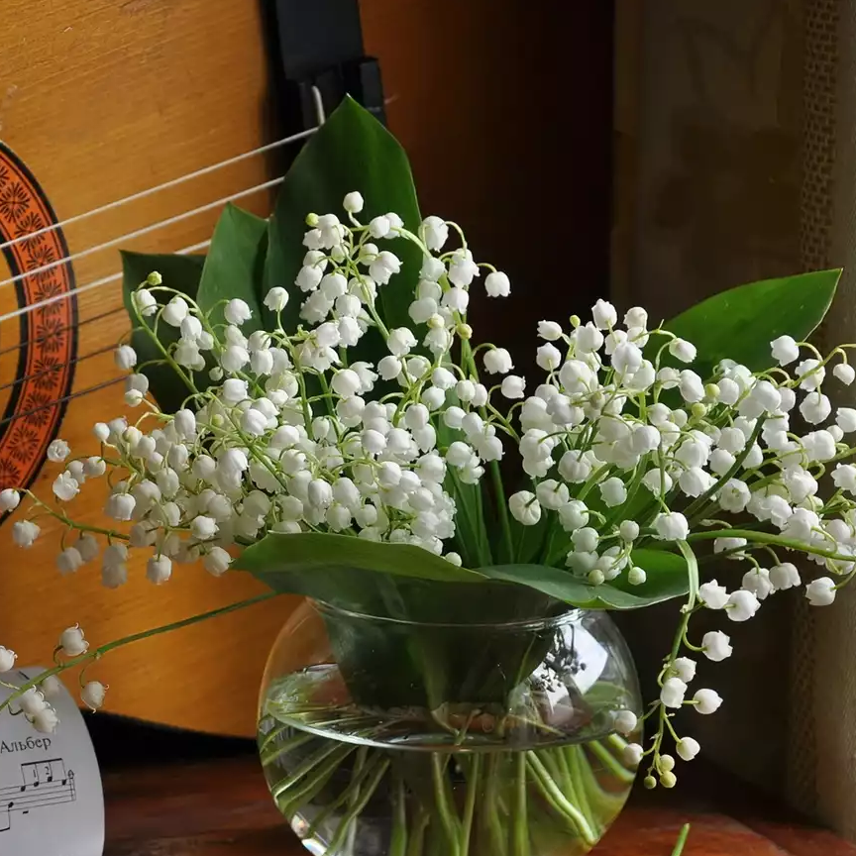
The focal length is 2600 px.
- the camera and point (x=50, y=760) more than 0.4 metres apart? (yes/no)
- Yes.
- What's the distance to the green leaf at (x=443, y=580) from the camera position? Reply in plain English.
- Depth: 0.678 metres.
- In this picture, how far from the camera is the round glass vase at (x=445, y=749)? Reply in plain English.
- I'd say 0.718 metres.
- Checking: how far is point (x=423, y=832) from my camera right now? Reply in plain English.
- Around 0.734 metres.
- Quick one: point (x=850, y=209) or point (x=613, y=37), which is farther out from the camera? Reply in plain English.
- Point (x=613, y=37) is the farther one.
